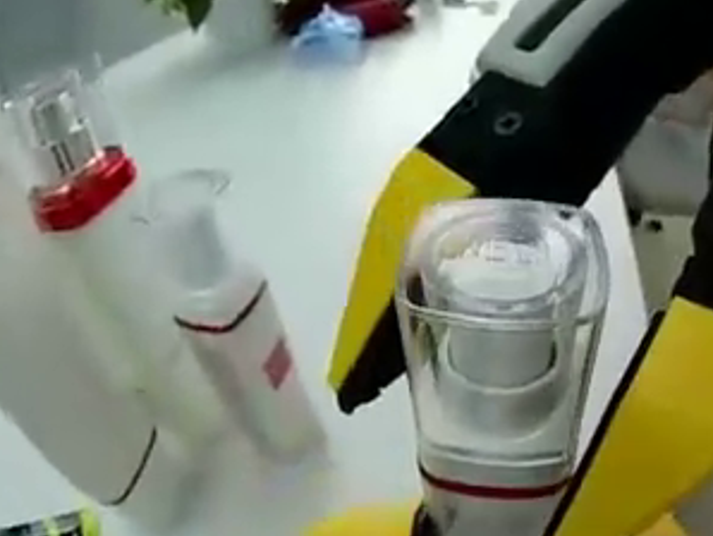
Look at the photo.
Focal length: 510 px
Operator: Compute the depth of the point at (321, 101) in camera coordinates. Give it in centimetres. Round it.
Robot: 57 centimetres
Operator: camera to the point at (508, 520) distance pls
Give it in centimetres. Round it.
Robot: 8 centimetres
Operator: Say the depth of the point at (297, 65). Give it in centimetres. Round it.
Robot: 74 centimetres
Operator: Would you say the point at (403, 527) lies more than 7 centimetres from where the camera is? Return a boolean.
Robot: True
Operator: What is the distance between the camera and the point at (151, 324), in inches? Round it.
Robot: 7 inches
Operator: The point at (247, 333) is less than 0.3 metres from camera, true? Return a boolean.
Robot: True
